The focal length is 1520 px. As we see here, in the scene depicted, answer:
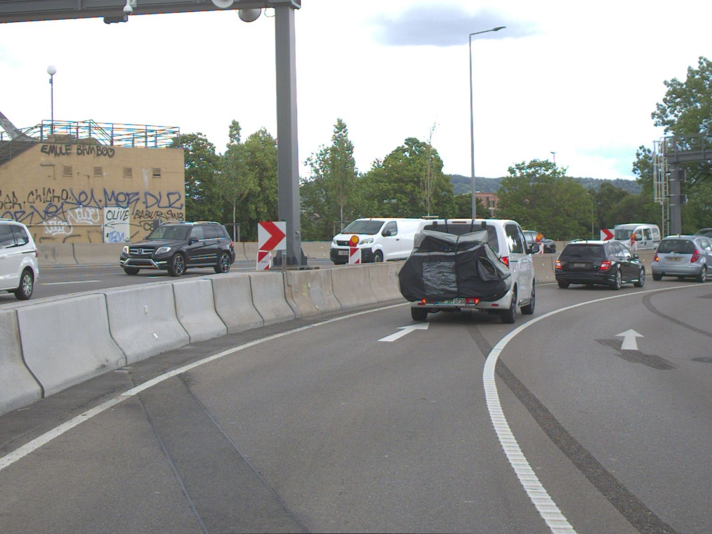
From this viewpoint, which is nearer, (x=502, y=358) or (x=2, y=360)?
(x=2, y=360)

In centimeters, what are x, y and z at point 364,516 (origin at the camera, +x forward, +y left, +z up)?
(854, -5, -139)

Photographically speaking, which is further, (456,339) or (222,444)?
(456,339)

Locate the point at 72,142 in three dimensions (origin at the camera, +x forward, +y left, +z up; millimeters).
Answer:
(57801, 10771, 4718)

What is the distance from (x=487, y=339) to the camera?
23231 millimetres

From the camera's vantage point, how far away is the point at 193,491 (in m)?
9.34

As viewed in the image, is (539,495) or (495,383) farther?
(495,383)

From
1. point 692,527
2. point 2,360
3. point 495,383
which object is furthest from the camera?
point 495,383

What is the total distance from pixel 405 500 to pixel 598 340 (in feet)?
49.5

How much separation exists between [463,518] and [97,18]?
24046mm

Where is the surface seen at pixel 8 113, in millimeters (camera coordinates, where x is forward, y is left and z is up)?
(72171, 16484, 7252)

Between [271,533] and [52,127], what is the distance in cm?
5082

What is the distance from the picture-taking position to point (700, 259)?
50.5m

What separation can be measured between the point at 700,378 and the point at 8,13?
60.7 ft

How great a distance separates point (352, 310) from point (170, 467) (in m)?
19.7

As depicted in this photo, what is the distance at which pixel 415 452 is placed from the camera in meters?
11.1

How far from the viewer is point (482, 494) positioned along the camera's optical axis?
367 inches

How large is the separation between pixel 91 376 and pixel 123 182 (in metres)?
44.3

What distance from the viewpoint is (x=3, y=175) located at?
55804 mm

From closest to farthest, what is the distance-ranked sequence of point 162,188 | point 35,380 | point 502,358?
point 35,380 < point 502,358 < point 162,188

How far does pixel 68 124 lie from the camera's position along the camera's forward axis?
223 feet

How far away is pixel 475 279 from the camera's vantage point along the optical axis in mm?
25265

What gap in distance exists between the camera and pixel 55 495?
30.0 ft
